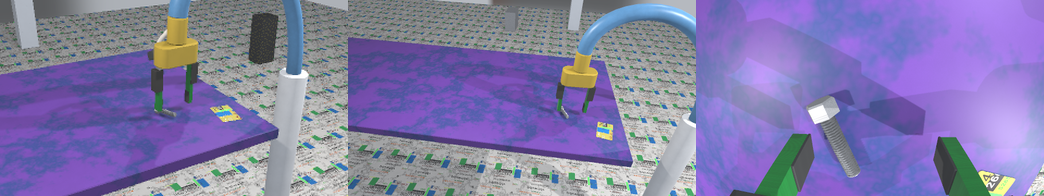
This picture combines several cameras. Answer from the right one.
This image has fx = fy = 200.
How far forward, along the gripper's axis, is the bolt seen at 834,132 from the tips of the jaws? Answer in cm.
0.6

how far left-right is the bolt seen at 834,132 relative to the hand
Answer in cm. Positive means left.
2.7

